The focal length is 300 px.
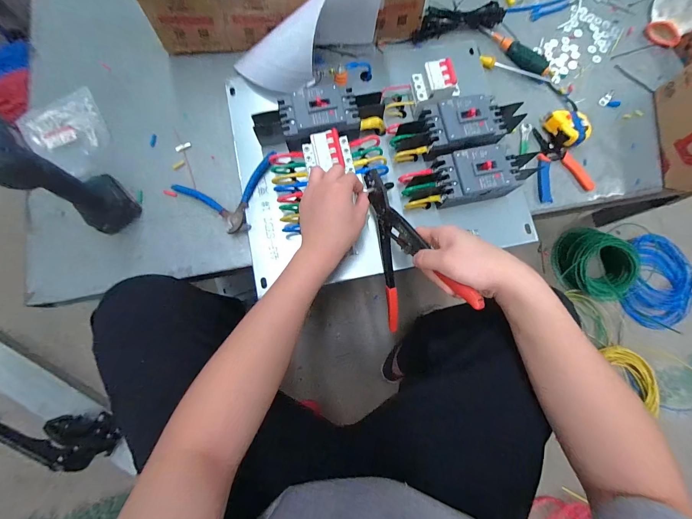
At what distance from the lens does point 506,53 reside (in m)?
0.623

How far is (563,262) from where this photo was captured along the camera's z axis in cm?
96.1

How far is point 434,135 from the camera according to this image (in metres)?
0.498

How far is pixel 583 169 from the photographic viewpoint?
58.3 cm

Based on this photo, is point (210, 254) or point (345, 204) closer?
point (345, 204)

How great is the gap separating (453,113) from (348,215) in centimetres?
27.1

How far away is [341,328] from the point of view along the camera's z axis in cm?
91.5

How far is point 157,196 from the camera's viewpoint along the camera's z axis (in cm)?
52.5

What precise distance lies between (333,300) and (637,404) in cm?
70.6

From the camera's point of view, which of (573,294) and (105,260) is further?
(573,294)

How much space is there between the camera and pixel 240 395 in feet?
1.072

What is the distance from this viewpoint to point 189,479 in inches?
11.21

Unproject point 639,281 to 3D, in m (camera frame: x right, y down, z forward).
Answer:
(0.945, 0.072, 0.957)

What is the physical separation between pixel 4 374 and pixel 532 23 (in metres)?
1.460

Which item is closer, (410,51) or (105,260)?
(105,260)

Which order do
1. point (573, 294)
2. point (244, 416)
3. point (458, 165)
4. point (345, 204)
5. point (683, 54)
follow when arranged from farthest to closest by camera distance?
point (573, 294) → point (683, 54) → point (458, 165) → point (345, 204) → point (244, 416)

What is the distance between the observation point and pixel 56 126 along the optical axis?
52.2 cm

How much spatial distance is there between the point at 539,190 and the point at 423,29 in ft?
1.333

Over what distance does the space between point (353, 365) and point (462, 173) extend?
632 millimetres

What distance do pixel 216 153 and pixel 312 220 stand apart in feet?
0.929

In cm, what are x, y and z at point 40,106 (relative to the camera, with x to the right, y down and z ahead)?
(-53.9, -26.9, 52.4)

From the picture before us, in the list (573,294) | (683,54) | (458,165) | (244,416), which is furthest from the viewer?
(573,294)

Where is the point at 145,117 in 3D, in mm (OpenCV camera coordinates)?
(-377, -266, 558)
